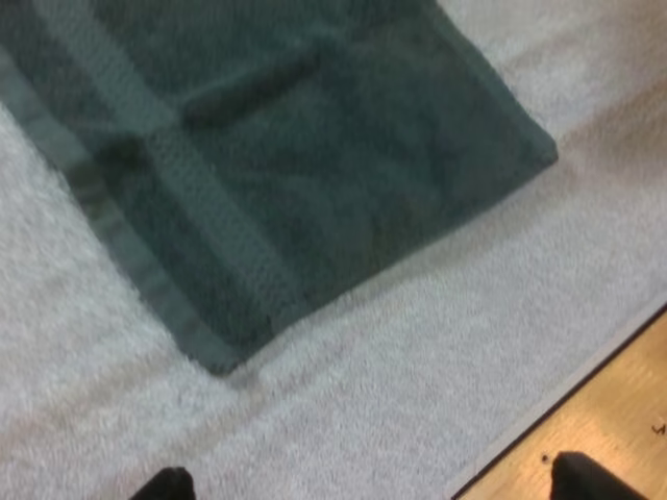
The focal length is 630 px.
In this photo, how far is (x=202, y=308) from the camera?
1.103 ft

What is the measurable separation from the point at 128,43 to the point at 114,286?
15.0 cm

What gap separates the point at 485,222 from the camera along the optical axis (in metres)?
0.41

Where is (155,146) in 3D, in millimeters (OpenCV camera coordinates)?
(-107, -64, 358)

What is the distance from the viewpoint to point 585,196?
449 millimetres

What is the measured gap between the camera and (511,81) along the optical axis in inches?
17.53

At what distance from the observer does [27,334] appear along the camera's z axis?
0.32 m

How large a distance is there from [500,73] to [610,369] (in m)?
0.21

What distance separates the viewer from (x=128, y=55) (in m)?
0.38

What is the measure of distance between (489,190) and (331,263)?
0.13 metres

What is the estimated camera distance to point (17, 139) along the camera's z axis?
0.35 meters

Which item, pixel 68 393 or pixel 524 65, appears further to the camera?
pixel 524 65

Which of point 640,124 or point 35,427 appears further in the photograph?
point 640,124

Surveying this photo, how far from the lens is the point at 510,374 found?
386 millimetres

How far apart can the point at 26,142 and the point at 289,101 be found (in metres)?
0.15

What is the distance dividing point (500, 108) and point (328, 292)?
18.6 cm

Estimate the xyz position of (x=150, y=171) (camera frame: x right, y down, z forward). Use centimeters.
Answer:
(-10.9, -4.9, 35.2)

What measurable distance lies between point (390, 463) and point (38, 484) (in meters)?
0.18

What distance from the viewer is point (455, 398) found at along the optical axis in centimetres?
37.1

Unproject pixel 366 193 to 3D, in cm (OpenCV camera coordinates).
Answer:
(1.2, -4.1, 38.7)

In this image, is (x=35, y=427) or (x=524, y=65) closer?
(x=35, y=427)
